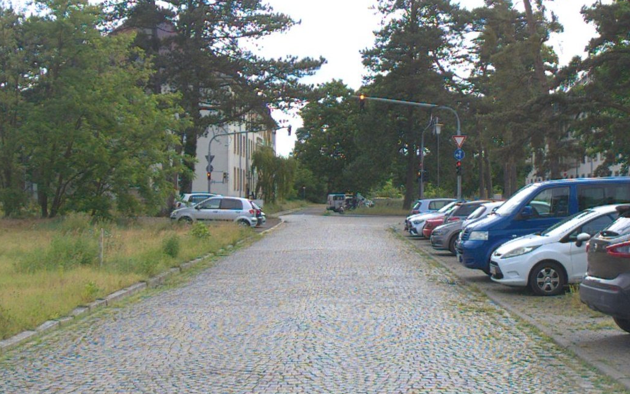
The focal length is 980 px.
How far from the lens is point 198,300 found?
15.5m

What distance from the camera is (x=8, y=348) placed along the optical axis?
10.5 metres

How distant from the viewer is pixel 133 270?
18755 mm

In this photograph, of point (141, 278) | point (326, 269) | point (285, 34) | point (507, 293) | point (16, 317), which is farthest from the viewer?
point (285, 34)

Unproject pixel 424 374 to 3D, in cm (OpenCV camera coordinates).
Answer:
(96, 147, 854)

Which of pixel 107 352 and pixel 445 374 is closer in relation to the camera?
pixel 445 374

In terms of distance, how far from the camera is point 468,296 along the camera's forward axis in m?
16.6

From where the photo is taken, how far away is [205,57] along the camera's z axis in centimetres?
6153

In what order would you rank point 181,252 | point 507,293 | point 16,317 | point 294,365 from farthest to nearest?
point 181,252 → point 507,293 → point 16,317 → point 294,365

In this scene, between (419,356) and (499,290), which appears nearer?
(419,356)

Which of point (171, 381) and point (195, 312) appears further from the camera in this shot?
point (195, 312)

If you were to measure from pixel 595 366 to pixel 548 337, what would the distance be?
2.06m

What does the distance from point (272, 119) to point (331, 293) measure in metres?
44.1

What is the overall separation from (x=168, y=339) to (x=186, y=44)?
49473 mm

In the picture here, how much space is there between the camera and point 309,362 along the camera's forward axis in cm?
912

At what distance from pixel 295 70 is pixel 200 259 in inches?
1581

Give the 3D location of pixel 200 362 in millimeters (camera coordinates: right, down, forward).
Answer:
(-1073, 1483, 9288)

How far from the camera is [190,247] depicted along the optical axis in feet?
88.7

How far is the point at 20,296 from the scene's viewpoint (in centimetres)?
1383

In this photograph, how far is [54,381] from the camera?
8.43 meters

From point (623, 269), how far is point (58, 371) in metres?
5.89

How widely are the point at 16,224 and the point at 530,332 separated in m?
30.2

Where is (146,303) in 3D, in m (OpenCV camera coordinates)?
(-2.66, 1.61, 15.63)
